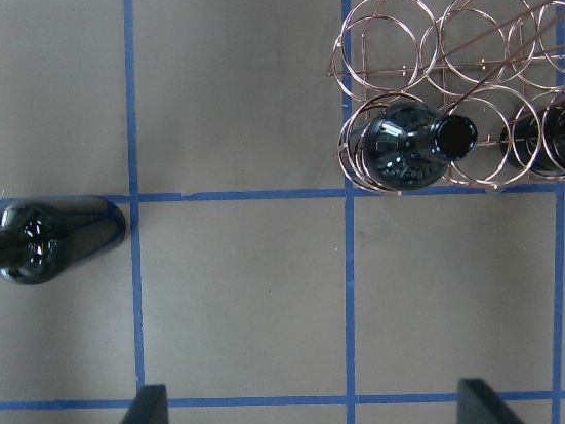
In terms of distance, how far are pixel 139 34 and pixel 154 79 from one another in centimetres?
5.2

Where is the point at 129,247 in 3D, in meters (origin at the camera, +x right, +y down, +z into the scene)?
(-0.175, 0.041, 0.541)

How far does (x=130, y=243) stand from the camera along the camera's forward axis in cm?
54.1

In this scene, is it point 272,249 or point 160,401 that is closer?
point 160,401

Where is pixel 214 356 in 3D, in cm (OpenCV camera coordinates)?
(-7.8, 16.8, 54.8)

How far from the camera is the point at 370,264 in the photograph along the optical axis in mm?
541

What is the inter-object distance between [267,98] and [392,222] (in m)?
0.20

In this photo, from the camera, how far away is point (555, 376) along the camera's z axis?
0.55 meters

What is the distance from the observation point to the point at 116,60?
1.729 feet

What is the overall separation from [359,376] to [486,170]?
0.28 m

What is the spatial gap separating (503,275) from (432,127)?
1.068 ft

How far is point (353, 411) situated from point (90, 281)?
339 millimetres

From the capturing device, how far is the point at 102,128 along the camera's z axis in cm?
53.2

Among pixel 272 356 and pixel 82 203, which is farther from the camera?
pixel 272 356

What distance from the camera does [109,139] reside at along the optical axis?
533mm

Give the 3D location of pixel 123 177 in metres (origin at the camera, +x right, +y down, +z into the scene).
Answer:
(-0.180, -0.040, 0.536)

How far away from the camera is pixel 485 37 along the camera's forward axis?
0.53 metres

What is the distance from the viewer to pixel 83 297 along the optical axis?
544 mm

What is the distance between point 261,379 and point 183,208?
21.7cm

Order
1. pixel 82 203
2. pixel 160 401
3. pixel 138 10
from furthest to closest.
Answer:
pixel 138 10, pixel 82 203, pixel 160 401

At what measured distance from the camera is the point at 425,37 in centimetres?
51.7

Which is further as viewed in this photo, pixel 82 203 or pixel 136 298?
pixel 136 298

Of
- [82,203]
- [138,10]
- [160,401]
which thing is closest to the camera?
[160,401]
